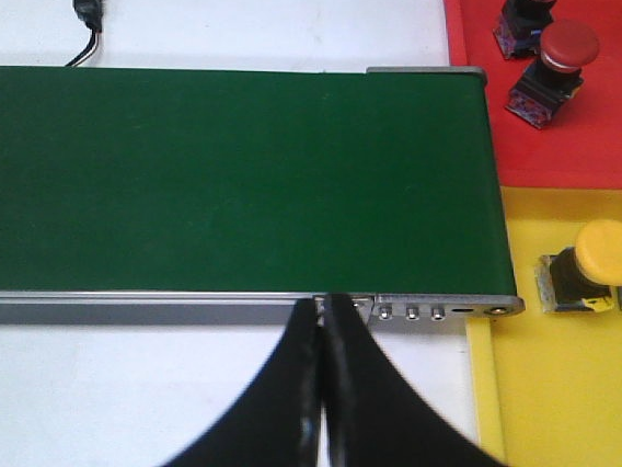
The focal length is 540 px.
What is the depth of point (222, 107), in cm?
34.0
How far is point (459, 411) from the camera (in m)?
0.33
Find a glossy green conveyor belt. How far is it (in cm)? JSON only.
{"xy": [212, 181], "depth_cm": 31.7}
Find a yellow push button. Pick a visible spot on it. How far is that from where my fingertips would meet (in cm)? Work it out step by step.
Where the fingertips would meet: at (334, 339), depth ≈ 11.7 cm
Yellow push button: at (610, 250), depth ≈ 29.6 cm
Forward = object depth − fingertip depth = 29.6 − 11.7 = 17.9 cm
Right of the fingertips ≈ 15.4 cm
Down from the fingertips ≈ 0.0 cm
Straight-line distance = √(forward² + right² + down²) = √(17.9² + 15.4² + 0.0²) = 23.6 cm
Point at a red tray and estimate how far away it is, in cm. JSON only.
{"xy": [610, 140], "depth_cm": 41.6}
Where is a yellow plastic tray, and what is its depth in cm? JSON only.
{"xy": [583, 389], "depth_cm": 33.2}
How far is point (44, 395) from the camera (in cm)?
32.8
